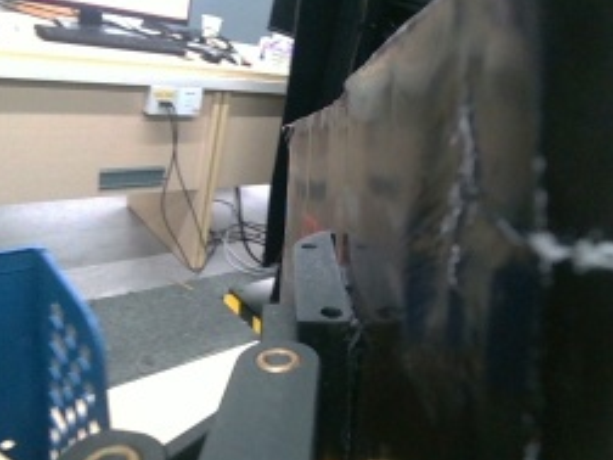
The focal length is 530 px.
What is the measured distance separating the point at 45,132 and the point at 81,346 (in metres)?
1.329

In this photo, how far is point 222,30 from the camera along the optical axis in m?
2.325

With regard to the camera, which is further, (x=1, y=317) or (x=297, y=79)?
(x=297, y=79)

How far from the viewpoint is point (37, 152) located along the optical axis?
4.628 feet

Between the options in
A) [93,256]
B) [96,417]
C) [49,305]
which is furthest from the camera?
[93,256]

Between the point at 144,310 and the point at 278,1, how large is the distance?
4.822ft

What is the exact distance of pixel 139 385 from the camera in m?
0.576

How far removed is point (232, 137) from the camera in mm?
1804

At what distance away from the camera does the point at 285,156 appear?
1.638m

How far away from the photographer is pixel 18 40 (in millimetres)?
1367

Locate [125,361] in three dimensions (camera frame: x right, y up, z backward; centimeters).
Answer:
(-51.2, -37.1, -146.5)

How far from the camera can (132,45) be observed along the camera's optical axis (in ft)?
5.276

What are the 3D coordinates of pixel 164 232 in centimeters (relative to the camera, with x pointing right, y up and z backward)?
(-55.6, -1.0, -204.5)

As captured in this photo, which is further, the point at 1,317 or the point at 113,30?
the point at 113,30

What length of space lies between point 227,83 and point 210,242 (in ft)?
2.339

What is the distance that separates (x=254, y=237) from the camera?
223.0cm

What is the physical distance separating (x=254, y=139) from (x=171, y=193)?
1.127 ft

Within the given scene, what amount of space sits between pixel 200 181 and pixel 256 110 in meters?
0.309

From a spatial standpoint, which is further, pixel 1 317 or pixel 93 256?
pixel 93 256

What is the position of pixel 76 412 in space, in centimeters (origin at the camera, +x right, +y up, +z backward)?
(-12.2, -9.6, -27.2)

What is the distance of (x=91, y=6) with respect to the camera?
167.8cm

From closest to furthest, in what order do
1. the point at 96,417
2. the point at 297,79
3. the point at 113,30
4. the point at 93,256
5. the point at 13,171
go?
the point at 96,417 < the point at 13,171 < the point at 297,79 < the point at 113,30 < the point at 93,256

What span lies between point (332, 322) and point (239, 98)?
1735mm
